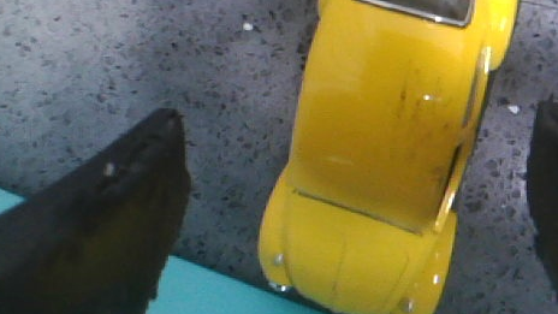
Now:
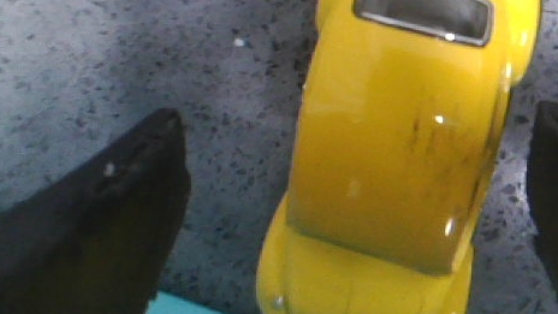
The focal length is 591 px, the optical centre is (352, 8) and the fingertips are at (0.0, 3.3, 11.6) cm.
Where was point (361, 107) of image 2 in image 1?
[355, 82]
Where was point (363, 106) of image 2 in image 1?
[357, 80]
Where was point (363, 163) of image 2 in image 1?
[355, 132]
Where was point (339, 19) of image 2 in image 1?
[338, 3]
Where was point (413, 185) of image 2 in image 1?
[399, 150]
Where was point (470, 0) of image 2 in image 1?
out of view
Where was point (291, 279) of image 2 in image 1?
[290, 238]
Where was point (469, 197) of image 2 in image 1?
[449, 161]
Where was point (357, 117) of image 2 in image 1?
[351, 90]
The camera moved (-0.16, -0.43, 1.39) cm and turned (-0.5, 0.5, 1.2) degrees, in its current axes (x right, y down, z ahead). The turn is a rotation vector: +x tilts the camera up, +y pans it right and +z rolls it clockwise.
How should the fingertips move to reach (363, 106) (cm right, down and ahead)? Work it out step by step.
Match in image 1: (357, 80)
Lens distortion: small
Without the rotation = (357, 80) rotated by (0.5, -0.5, -1.2) degrees = (353, 75)
Parallax in y = 75 - 106 = -31 px
Pixels from centre = 75 - 8 = 67 px
Depth = (focal length * move down - pixels from centre * move ahead) / parallax = (591 * (-0.43) - 67 * 1.39) / (-31) = (-254.13 - 93.13) / (-31) = -347.26 / (-31) = 11.2 cm
Right of the camera = (x - centre x) * depth / focal length = (363 - 352) * 11.2 / 591 = 0.2 cm
Down from the camera = (y - centre y) * depth / focal length = (106 - 8) * 11.2 / 591 = 1.9 cm
From the fingertips = (right, down, depth) - fingertips = (0.2, 1.9, 11.2) - (0.0, 3.3, 11.6) = (0.2, -1.4, -0.4) cm
Is that point where the fingertips would close? maybe
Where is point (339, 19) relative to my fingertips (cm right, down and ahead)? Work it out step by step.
Match in image 1: (338, 3)
Lens distortion: small
Without the rotation = (338, 3) rotated by (0.5, -0.5, -1.2) degrees = (333, -2)
Parallax in y = -2 - 19 = -21 px
Pixels from centre = -2 - 8 = -10 px
Depth = (focal length * move down - pixels from centre * move ahead) / parallax = (591 * (-0.43) - (-10) * 1.39) / (-21) = (-254.13 - (-13.9)) / (-21) = -240.23 / (-21) = 11.4 cm
Right of the camera = (x - centre x) * depth / focal length = (339 - 352) * 11.4 / 591 = -0.3 cm
Down from the camera = (y - centre y) * depth / focal length = (19 - 8) * 11.4 / 591 = 0.2 cm
From the fingertips = (right, down, depth) - fingertips = (-0.3, 0.2, 11.4) - (0.0, 3.3, 11.6) = (-0.3, -3.1, -0.2) cm
Is that point where the fingertips would close? no
